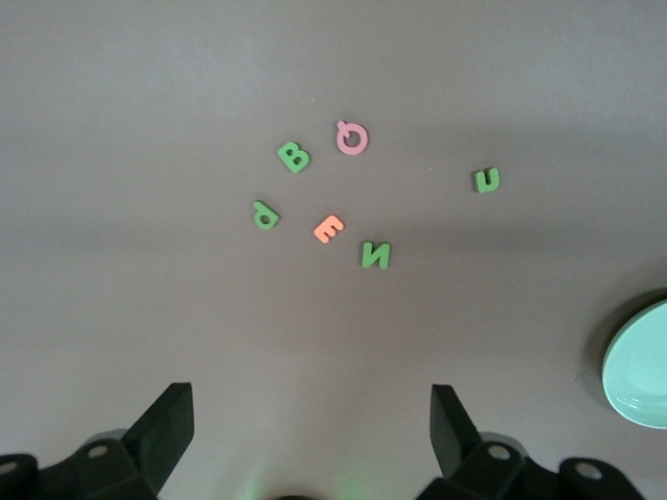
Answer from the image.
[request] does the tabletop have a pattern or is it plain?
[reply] plain, no pattern
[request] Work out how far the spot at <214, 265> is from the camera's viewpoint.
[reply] 499 millimeters from the camera.
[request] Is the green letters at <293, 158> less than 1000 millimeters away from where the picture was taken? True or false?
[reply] True.
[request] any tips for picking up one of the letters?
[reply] They're small and lie close to the surface, so come straight down and close gently on the letter's edges.
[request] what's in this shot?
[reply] A few colored letters scattered on a plain gray surface, with a round mint-colored dish at the right edge and black gripper fingers at the bottom.
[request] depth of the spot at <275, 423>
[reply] Depth: 585 millimeters.
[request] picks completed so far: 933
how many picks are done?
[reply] 933 picks
